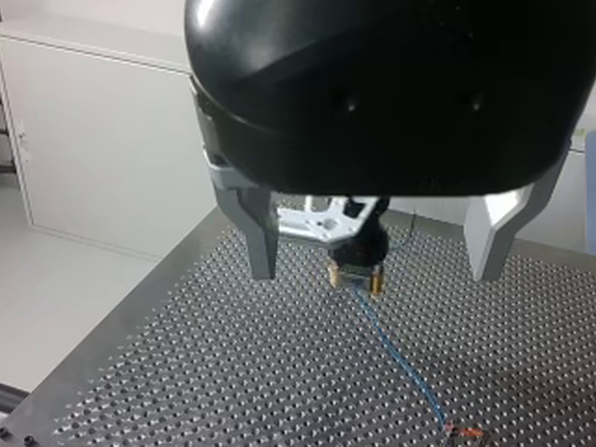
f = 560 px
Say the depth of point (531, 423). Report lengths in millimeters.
659 millimetres
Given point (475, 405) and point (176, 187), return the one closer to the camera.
Point (475, 405)
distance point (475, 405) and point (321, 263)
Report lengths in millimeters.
335 millimetres
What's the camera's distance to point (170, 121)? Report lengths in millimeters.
1694 millimetres
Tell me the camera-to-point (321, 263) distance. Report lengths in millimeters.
912 millimetres
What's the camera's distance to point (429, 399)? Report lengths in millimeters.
681 millimetres
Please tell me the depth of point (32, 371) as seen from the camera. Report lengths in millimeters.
1573 millimetres
